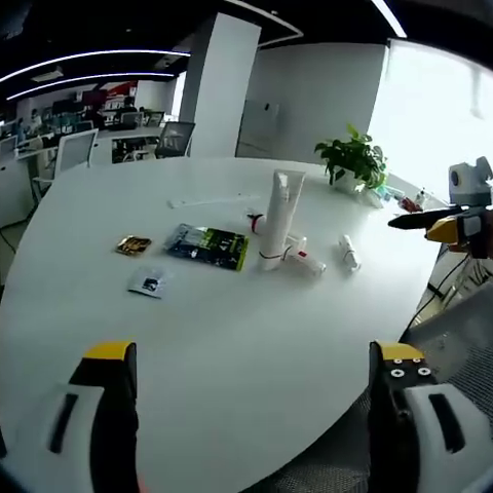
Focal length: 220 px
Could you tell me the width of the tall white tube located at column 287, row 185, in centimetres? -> 4.3 centimetres
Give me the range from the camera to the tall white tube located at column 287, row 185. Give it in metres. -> 0.315 metres
